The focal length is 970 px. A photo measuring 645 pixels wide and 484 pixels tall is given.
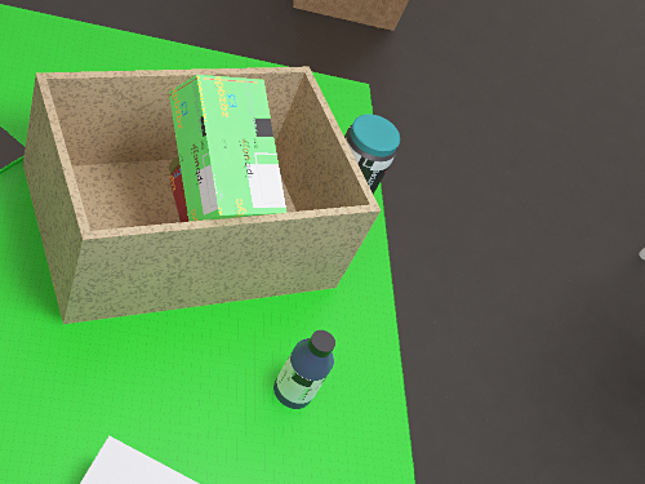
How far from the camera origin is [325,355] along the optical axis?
113.6 cm

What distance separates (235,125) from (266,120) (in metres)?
0.049

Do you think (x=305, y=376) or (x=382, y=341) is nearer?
(x=305, y=376)

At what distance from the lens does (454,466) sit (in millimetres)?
1982

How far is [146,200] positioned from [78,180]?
3.81 inches

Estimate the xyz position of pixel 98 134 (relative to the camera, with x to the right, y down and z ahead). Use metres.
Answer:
(-0.301, -0.144, 1.294)

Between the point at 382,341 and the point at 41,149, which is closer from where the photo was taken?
the point at 41,149

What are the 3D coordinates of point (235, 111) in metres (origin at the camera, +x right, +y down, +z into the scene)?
(-0.104, -0.155, 1.154)

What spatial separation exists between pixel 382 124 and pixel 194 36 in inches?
51.25

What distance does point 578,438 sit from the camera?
213.2cm

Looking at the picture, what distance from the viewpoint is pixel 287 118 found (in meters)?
1.407

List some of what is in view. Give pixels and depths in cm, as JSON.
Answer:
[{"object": "bottle", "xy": [305, 371], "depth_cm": 114.5}, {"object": "box", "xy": [226, 149], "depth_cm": 113.3}]

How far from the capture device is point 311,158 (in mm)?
1353

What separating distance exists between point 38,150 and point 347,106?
0.567 meters

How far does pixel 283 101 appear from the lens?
1378 mm

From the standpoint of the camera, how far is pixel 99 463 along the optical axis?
1.017 m

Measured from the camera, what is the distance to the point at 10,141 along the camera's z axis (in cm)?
130.9
